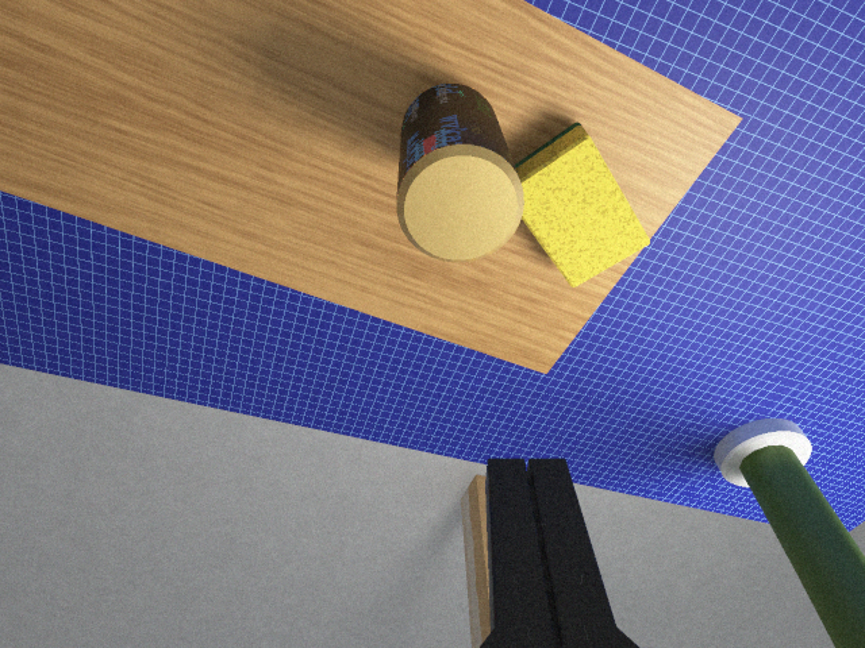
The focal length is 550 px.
Q1. The can at x=456, y=176, the sponge at x=577, y=207: which is nearer to the fingertips?
A1. the can

Q2. The spot at x=468, y=285, the spot at x=858, y=6: which is nearer to the fingertips?
A2. the spot at x=468, y=285

Q3. Let me know the depth of the spot at x=214, y=151.
A3. 15.1 inches

